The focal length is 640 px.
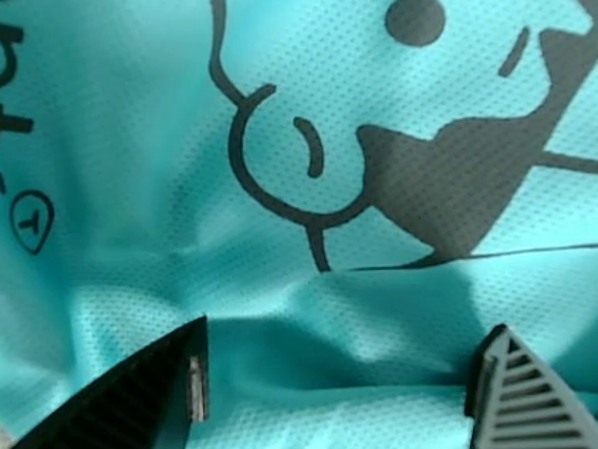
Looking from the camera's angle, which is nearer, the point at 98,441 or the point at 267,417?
the point at 98,441

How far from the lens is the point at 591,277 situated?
13.1 centimetres

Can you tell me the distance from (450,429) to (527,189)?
0.048 metres

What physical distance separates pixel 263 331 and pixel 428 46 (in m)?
0.062

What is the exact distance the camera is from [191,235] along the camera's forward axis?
125mm

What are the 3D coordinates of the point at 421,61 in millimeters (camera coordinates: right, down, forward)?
(21, -29, 117)

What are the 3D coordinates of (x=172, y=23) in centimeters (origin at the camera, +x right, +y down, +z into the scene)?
(-2.2, -3.5, 11.2)

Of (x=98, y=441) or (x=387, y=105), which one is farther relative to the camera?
(x=387, y=105)

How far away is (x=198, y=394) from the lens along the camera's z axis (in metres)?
0.119

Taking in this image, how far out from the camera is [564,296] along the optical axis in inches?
5.18

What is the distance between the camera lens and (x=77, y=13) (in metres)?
0.110

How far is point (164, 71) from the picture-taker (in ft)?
0.374

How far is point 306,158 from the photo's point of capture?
0.121 meters

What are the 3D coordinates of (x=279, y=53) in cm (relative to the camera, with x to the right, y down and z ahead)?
(-0.4, -3.0, 11.6)

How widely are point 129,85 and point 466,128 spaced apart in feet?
0.201

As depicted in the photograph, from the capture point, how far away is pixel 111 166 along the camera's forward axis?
119 mm

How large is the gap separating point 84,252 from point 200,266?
0.023m

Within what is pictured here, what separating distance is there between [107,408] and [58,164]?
0.157 feet

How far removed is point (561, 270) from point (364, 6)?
0.063m

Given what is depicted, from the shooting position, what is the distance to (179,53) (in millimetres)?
114
